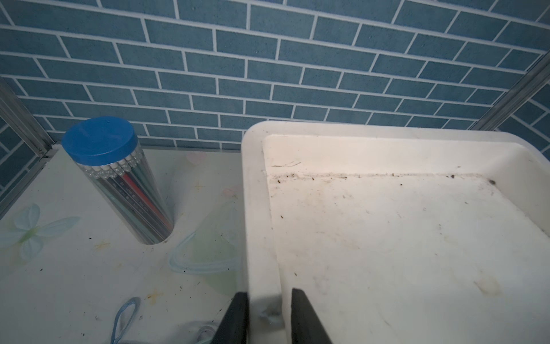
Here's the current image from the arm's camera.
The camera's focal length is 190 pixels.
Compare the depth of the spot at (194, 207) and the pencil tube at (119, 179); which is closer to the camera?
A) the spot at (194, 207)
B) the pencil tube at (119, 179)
B
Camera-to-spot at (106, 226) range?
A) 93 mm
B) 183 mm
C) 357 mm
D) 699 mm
C
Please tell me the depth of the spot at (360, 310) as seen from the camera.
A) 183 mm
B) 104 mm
B
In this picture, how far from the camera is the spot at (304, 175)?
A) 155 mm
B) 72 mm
A
